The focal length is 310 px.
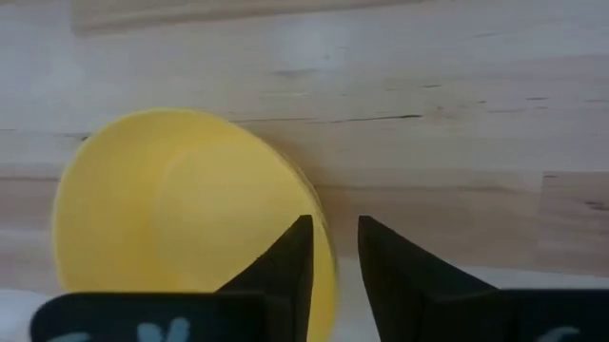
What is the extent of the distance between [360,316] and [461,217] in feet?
0.23

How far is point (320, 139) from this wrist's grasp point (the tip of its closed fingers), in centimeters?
4.9

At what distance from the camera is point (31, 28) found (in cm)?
17.2

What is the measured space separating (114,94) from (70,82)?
31mm

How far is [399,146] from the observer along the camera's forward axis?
0.14 meters

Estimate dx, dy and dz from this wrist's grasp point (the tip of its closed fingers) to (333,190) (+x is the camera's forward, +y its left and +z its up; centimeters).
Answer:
(3.8, -0.3, 1.0)

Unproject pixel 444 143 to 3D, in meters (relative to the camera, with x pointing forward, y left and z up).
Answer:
(0.131, -0.059, 0.012)

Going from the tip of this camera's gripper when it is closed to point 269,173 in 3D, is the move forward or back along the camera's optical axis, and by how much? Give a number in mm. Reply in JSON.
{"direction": "forward", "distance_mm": 32}

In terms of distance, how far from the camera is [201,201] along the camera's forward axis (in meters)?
0.15

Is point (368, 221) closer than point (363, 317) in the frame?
Yes

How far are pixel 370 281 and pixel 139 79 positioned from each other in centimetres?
15.2

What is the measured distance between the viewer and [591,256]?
12.5 centimetres

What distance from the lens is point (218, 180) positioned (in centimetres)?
14.5

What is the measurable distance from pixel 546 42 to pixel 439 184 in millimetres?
67

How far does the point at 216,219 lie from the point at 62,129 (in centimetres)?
11.6

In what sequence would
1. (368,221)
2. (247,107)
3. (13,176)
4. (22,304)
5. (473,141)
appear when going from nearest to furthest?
(368,221)
(473,141)
(247,107)
(13,176)
(22,304)

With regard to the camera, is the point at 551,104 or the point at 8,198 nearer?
the point at 551,104

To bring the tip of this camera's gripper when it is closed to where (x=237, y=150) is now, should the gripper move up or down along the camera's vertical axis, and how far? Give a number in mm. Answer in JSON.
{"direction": "up", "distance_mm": 29}

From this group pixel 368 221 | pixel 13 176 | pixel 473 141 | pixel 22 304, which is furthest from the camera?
pixel 22 304

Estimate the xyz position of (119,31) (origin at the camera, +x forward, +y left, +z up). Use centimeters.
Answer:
(15.9, 9.7, 7.4)

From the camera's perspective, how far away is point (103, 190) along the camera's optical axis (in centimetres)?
13.0

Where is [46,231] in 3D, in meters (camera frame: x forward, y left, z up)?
(0.199, 0.169, -0.038)

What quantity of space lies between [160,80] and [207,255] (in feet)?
0.30

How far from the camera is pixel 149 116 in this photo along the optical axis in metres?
0.12

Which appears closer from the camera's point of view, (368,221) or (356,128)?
(368,221)

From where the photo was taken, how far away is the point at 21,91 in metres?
0.18

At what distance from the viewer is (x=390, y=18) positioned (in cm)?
12.7
